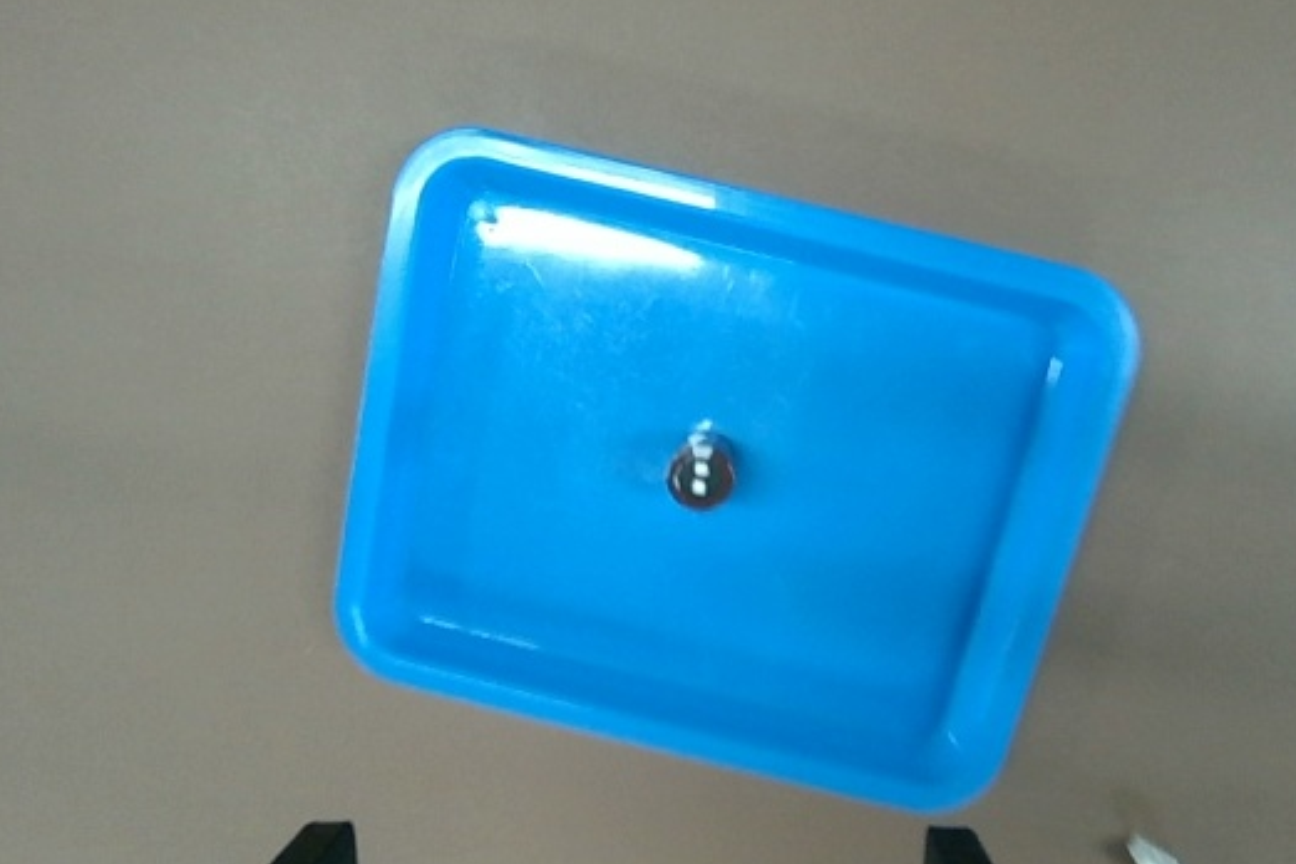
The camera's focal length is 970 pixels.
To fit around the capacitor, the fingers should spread 33 mm.
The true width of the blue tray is 335 mm.
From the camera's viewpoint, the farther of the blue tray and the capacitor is the blue tray.
